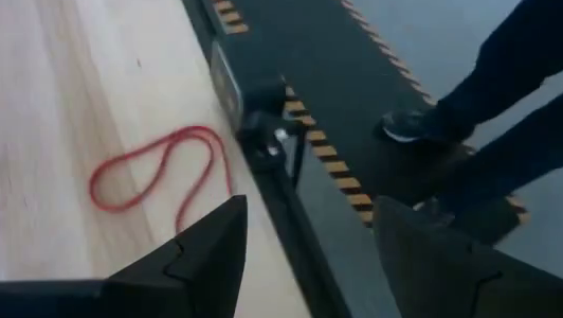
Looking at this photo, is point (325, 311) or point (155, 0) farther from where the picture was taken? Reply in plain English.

Between point (325, 311) and point (155, 0), the one lying at greater depth is point (155, 0).

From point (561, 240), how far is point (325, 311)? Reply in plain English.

The Euclidean distance from point (561, 240) to point (325, 311) measures 963mm.

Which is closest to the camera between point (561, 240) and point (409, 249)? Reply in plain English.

Depth-wise, of point (561, 240) and point (409, 249), the nearer is point (409, 249).

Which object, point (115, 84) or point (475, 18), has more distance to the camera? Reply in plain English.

Comparing how far point (115, 84) and point (475, 18) are from the camera, the farther is point (475, 18).

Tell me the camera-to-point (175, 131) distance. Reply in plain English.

Seen from the camera, point (175, 131) lies at a depth of 211mm.

